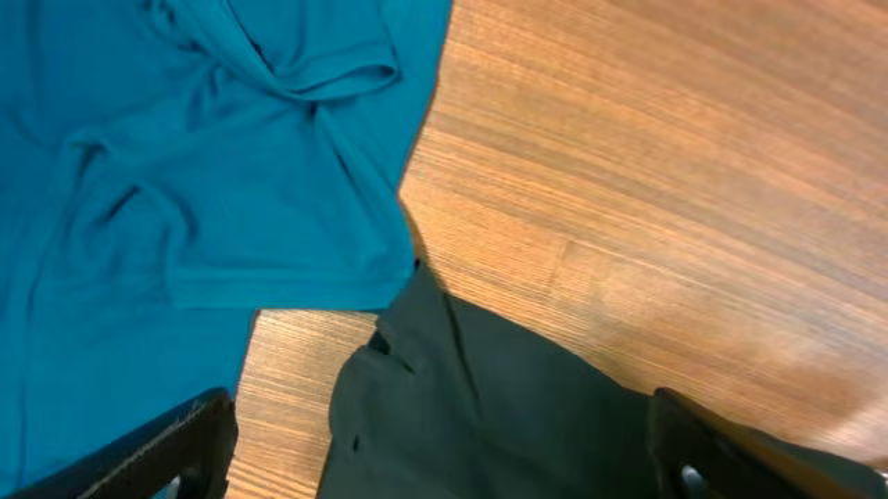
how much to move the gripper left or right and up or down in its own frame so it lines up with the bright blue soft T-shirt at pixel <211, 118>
Left 14.6 cm and up 2.3 cm

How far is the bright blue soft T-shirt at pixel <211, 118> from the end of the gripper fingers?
26.4 cm

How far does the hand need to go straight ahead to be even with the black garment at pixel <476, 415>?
16.1 cm

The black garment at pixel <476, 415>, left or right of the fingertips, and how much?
Right 2.3 cm

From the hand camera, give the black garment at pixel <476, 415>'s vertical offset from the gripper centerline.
Down 17.0 cm

